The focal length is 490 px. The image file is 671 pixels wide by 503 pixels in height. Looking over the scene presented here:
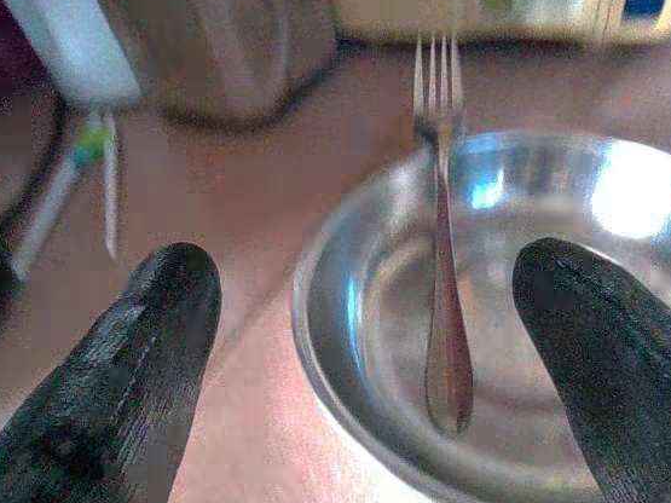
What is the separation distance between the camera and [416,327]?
0.620 ft

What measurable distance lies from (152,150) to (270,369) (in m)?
0.20

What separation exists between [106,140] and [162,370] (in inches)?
12.07

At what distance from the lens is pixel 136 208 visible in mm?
286

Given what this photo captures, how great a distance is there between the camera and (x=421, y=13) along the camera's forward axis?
315 millimetres

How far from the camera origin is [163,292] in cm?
8.0

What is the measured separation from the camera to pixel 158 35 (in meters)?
0.28

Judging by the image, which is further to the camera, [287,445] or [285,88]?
[285,88]

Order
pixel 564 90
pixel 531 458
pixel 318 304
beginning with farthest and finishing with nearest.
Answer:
pixel 564 90, pixel 318 304, pixel 531 458

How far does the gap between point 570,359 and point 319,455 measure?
0.11 meters

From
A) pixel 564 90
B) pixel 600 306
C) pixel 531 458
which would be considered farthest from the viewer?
pixel 564 90

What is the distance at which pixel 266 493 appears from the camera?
6.40 inches

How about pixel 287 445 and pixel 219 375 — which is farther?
pixel 219 375

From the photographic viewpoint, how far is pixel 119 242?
0.879 ft

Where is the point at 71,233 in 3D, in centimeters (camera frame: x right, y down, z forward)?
(-14.9, -1.0, 28.0)

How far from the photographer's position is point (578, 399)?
82 mm

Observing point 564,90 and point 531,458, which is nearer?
point 531,458

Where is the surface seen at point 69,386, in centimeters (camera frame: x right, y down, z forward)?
(-3.4, 1.7, 6.3)

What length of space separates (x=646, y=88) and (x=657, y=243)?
0.13 m

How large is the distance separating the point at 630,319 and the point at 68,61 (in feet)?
1.28

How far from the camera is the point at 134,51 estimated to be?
307 millimetres

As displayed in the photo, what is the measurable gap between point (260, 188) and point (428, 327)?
0.442 ft

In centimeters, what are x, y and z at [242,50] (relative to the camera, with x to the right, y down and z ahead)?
(-5.3, -11.4, 27.9)
